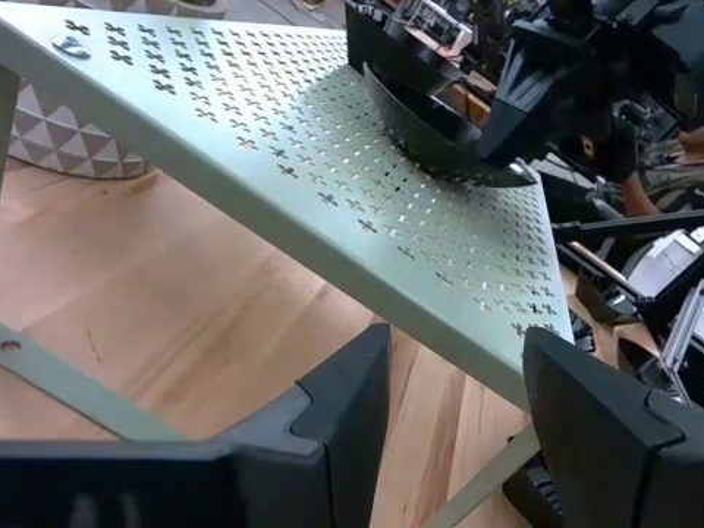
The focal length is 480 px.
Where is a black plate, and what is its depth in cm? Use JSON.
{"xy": [396, 53], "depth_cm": 27.0}
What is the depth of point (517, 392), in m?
0.16
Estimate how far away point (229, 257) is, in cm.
33.4
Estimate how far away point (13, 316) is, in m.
0.22
